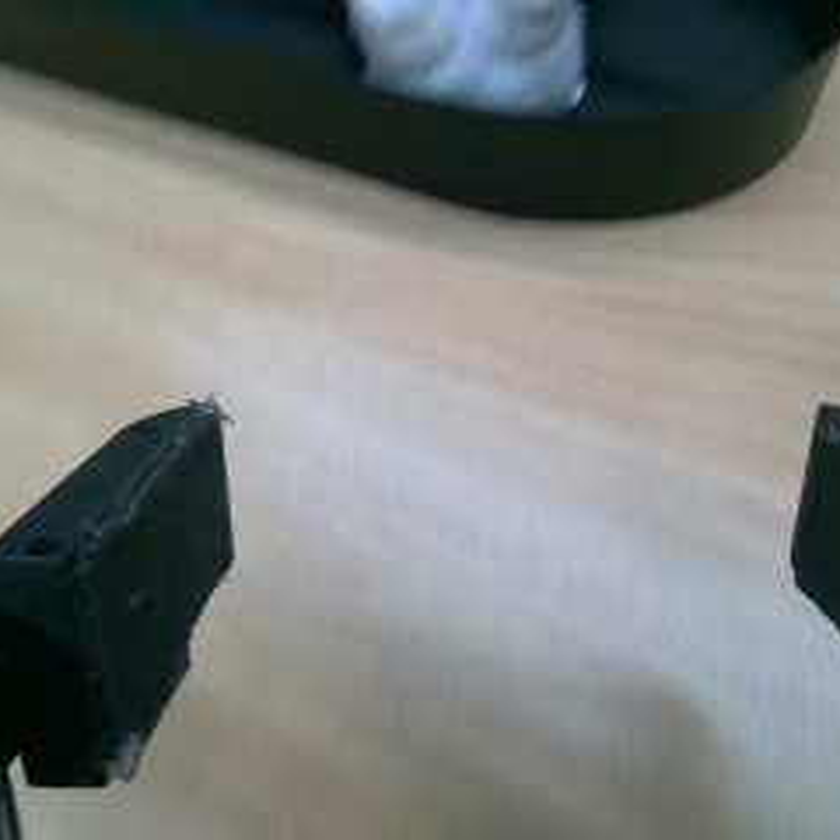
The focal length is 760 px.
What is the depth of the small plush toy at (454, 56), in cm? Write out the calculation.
Physical size ≈ 5.6 cm
Opposite edges: (365, 56), (582, 56)
Size in the image = 582 − 365 = 217 px
Distance from the camera = focal length × physical size ÷ size in the image = 760 × 5.6 ÷ 217 = 19.6 cm
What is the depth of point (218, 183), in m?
0.19
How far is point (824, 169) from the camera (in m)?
0.20
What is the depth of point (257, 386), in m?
0.16
